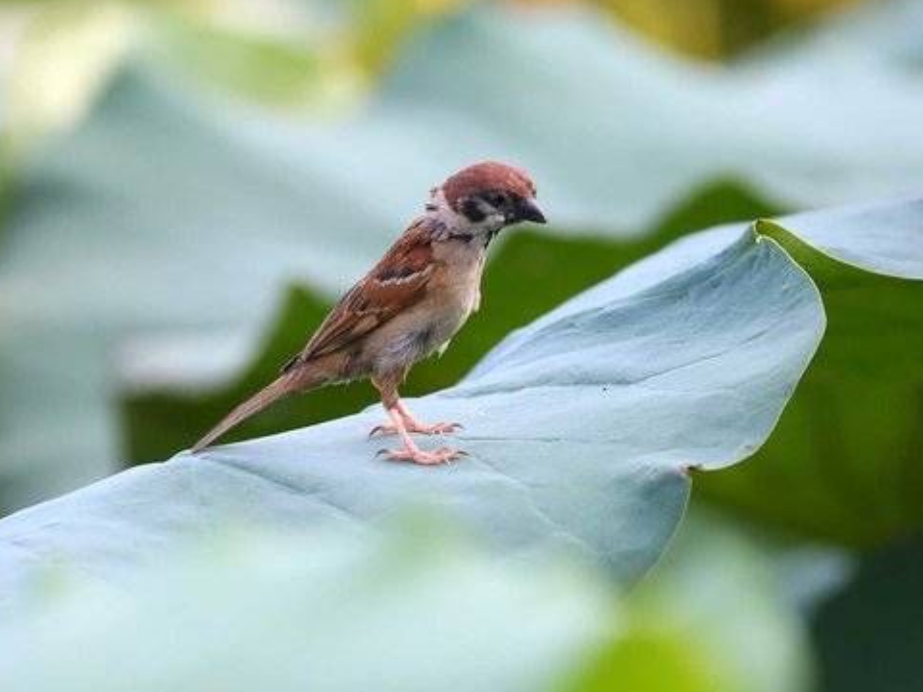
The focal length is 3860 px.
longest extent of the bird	0.14 m
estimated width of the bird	0.07 m
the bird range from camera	1.25 m
